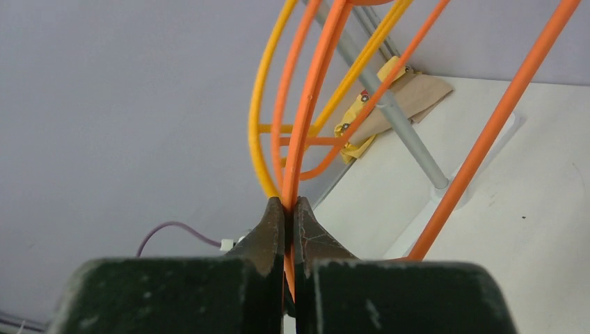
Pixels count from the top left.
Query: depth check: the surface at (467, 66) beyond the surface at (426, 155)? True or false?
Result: true
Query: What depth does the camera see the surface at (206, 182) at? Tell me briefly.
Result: Roughly 27.8 inches from the viewpoint.
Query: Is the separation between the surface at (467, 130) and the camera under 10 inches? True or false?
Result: false
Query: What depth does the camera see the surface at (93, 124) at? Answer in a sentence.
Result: Its depth is about 22.5 inches.
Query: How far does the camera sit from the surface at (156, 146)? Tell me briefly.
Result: Close to 24.9 inches.
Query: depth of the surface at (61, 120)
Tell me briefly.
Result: Close to 21.6 inches.
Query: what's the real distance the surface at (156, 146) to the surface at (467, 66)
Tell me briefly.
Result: Looks like 27.3 inches.
